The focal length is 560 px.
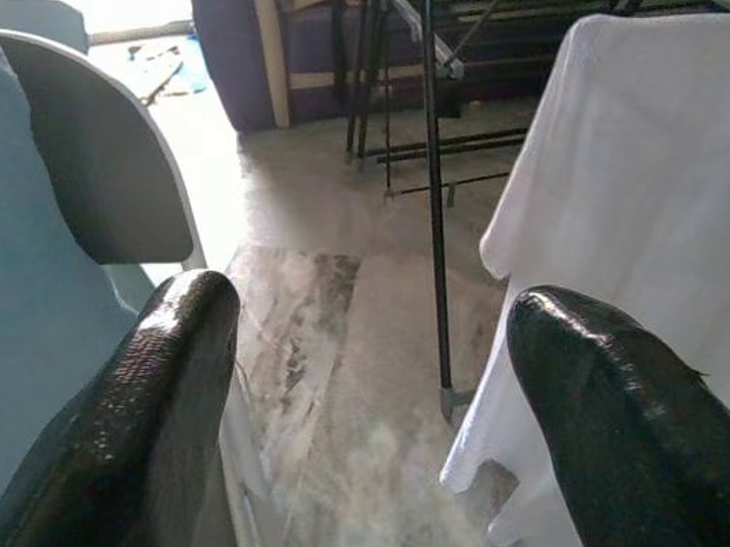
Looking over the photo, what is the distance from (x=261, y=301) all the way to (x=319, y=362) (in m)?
0.21

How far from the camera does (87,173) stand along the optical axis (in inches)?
15.90

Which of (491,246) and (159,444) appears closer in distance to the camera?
(159,444)

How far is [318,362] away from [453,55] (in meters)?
0.59

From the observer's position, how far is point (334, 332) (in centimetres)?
112.8

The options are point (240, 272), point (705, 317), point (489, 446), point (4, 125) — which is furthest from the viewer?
point (240, 272)

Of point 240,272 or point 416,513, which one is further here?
point 240,272

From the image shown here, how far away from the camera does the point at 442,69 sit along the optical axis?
0.79m

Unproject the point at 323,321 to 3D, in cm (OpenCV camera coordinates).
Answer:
(-8.4, 9.7, 115.0)

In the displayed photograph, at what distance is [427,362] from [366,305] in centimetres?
18.6

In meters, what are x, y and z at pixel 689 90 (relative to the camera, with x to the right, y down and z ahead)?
(0.220, -0.125, 0.390)

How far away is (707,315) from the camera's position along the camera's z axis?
16.88 inches

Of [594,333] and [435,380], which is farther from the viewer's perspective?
[435,380]

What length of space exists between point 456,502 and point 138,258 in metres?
0.65

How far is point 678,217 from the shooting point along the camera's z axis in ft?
1.38

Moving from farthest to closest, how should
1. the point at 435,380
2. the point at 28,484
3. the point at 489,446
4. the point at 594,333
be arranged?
the point at 435,380 > the point at 489,446 > the point at 594,333 > the point at 28,484

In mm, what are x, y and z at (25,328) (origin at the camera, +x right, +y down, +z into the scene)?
(-227, 36, 368)

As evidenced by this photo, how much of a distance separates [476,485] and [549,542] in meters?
0.13

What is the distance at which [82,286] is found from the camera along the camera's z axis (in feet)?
1.26

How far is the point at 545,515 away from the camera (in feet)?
2.47

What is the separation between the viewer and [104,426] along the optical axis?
0.196 ft

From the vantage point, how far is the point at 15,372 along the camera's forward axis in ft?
1.23

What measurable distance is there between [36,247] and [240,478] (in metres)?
0.27
